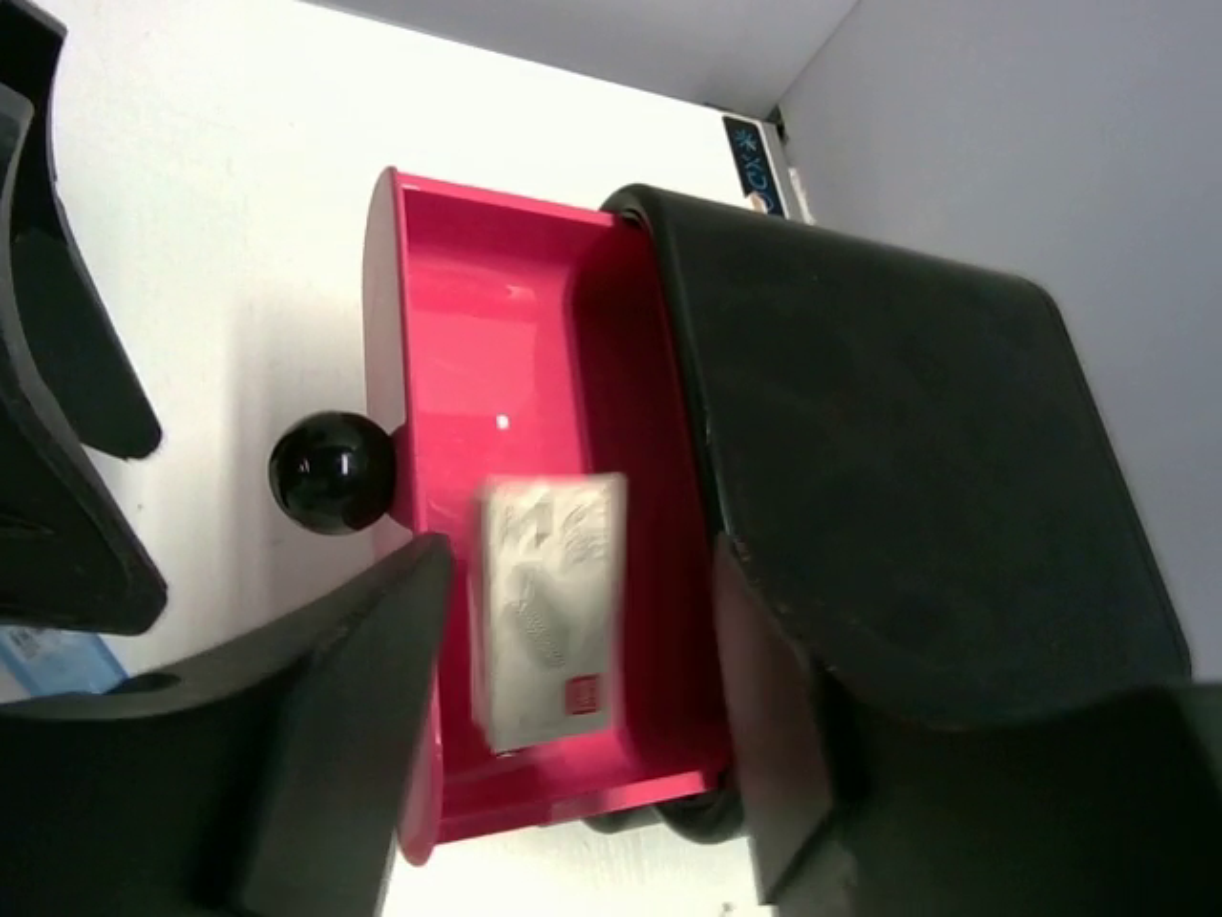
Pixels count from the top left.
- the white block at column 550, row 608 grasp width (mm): 32
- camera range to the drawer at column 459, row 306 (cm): 24
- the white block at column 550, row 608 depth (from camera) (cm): 17
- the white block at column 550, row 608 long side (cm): 6
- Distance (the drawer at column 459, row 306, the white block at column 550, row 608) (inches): 5
